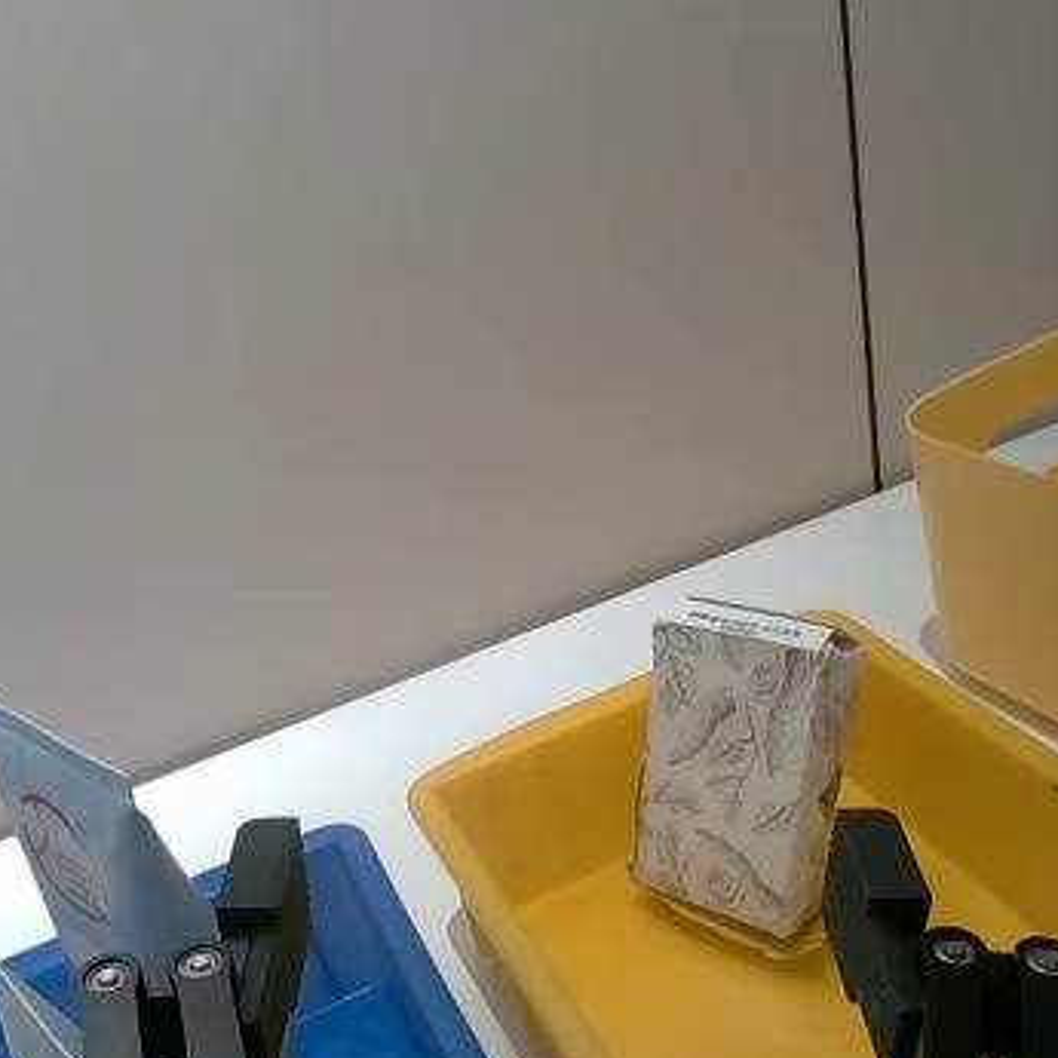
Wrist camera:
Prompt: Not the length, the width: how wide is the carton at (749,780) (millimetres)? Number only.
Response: 68

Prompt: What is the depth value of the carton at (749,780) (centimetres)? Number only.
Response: 39.8

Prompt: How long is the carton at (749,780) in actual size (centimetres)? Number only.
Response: 11.0

